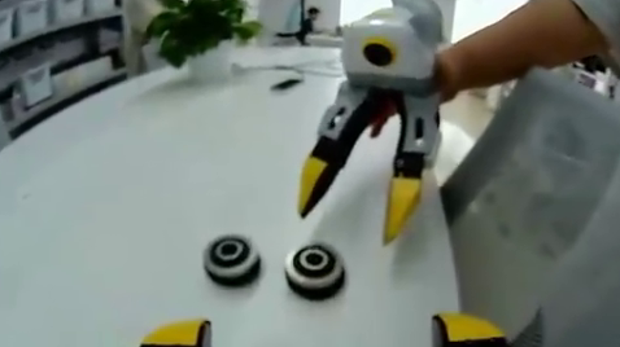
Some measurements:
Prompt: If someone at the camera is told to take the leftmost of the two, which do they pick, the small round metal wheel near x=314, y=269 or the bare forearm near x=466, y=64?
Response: The small round metal wheel

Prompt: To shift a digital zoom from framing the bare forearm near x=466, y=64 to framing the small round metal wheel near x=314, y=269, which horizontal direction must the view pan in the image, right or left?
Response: Left

